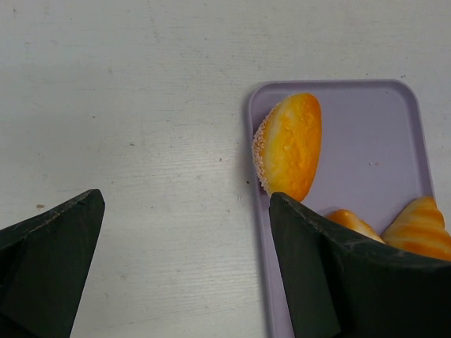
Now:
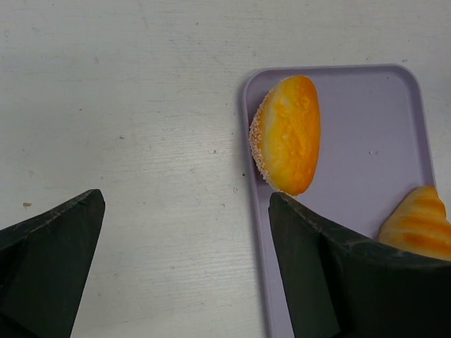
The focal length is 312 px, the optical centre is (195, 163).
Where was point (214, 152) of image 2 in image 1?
[220, 160]
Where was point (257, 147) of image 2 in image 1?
[259, 155]
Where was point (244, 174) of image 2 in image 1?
[248, 182]
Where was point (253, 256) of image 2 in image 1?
[256, 262]
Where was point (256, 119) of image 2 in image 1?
[261, 128]
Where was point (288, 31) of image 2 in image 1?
[291, 47]
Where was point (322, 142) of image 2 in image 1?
[324, 152]
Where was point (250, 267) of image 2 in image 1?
[253, 272]
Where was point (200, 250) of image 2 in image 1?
[205, 254]
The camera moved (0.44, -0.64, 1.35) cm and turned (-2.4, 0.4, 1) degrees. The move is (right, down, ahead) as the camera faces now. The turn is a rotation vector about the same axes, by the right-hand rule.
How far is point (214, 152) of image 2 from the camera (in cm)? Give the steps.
Same point in image 1: (220, 160)
Lens distortion: small
With the camera's turn undone = (220, 160) rotated by (2.4, -0.4, -1) degrees = (218, 147)
Disparity in y = 147 - 152 = -5 px, too small to triangulate
Depth ≈ 32.0 cm
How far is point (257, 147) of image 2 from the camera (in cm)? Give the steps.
Same point in image 1: (259, 155)
Lens distortion: small
With the camera's turn undone = (259, 155) rotated by (2.4, -0.4, -1) degrees = (257, 141)
Disparity in y = 141 - 147 = -6 px, too small to triangulate
Depth ≈ 29.2 cm
